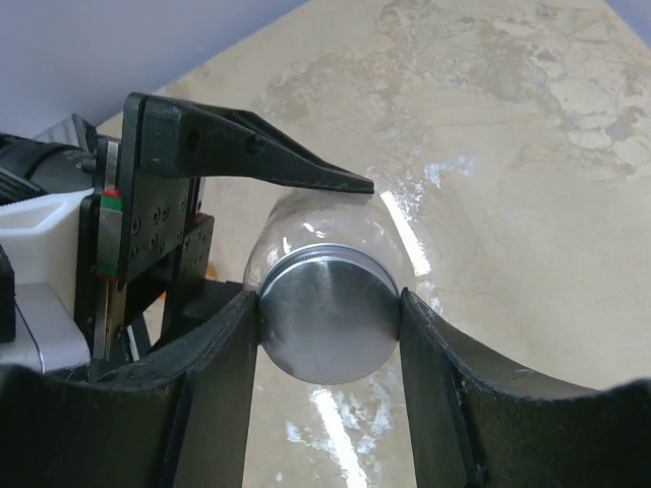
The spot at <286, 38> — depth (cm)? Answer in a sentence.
The depth of the spot at <286, 38> is 59.0 cm.
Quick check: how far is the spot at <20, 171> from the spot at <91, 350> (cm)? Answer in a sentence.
The direct distance between the spot at <20, 171> and the spot at <91, 350> works out to 7.3 cm.
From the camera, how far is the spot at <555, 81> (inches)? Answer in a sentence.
Relative to the camera, the spot at <555, 81> sits at a depth of 18.5 in.
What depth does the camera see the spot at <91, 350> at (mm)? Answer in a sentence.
Seen from the camera, the spot at <91, 350> lies at a depth of 145 mm.
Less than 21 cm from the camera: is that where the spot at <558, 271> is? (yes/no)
No.
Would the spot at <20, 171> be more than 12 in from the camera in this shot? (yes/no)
No.
